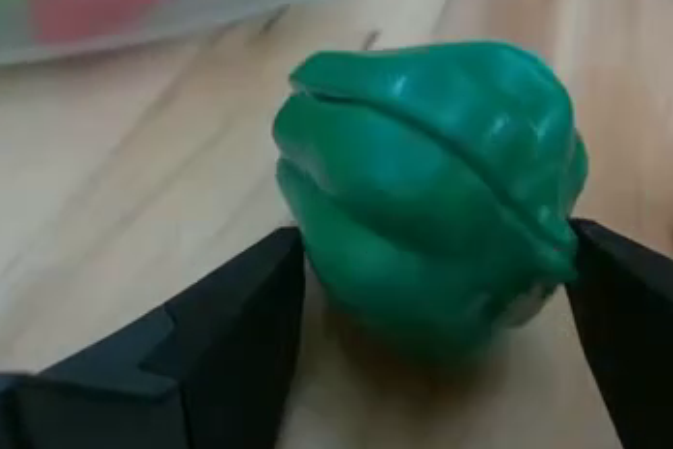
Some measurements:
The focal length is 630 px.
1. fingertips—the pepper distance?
Distance is 2.8 centimeters.
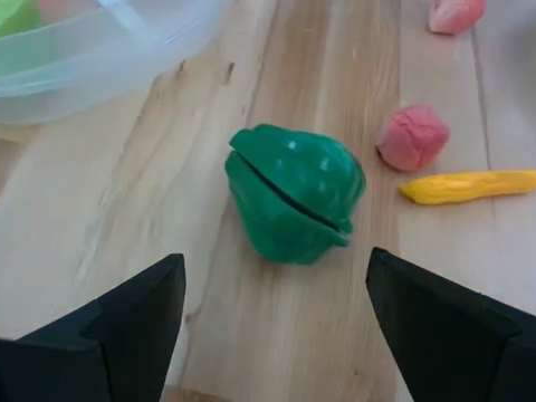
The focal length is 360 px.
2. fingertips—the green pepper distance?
Distance is 2.6 centimeters.
